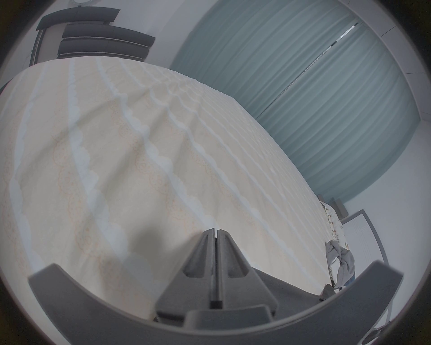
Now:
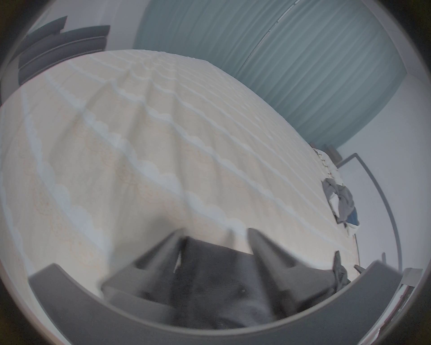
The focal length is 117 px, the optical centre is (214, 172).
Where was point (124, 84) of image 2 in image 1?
[135, 104]
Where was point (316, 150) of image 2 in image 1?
[324, 204]
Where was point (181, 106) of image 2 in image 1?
[190, 149]
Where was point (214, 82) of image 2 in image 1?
[235, 122]
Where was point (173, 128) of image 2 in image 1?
[170, 181]
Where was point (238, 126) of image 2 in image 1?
[251, 182]
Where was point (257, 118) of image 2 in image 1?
[272, 171]
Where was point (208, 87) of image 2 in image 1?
[228, 128]
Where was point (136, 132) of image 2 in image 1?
[119, 179]
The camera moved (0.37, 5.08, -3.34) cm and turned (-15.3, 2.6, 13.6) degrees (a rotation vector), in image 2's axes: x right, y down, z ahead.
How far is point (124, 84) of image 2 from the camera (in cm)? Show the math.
Same point in image 1: (135, 104)
Lens distortion: too large to triangulate
Depth by eye ≈ 14.8 cm
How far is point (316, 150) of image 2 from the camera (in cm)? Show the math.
Same point in image 1: (324, 204)
Lens distortion: too large to triangulate
Depth by eye ≈ 113.5 cm
